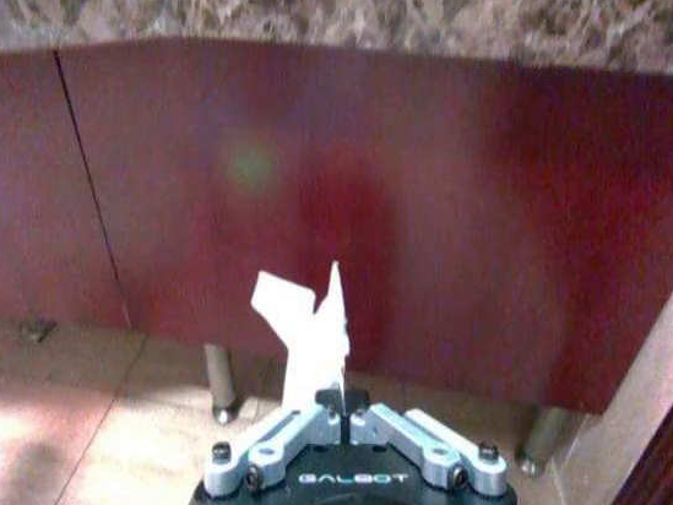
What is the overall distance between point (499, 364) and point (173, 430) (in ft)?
2.072

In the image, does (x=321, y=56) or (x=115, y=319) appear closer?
(x=321, y=56)

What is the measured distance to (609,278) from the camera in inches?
19.89

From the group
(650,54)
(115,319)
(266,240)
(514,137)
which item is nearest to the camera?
(650,54)

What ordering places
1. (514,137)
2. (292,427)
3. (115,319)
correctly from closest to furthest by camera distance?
(292,427) → (514,137) → (115,319)

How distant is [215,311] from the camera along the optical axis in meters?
0.617

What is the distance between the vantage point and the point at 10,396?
0.822m

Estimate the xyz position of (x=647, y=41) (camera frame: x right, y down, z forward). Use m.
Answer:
(0.264, -0.135, 0.352)

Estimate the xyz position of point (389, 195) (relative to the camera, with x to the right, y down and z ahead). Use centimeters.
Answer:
(6.4, -5.2, 49.5)

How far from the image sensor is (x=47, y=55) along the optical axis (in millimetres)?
474

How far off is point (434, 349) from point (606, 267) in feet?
0.751

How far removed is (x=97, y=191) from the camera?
1.786 ft

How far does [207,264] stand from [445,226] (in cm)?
33.5

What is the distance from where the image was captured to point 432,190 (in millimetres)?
485

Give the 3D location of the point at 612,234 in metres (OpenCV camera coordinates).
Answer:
(0.325, -0.015, 0.482)

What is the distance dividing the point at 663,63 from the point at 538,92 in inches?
3.90

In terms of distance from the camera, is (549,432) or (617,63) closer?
(617,63)

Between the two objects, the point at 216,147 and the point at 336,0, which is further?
the point at 216,147

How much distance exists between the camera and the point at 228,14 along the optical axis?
0.377 m

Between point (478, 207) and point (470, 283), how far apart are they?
8.7cm

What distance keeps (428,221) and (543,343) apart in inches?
8.76

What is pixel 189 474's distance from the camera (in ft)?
2.441

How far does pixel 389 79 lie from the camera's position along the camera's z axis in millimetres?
435
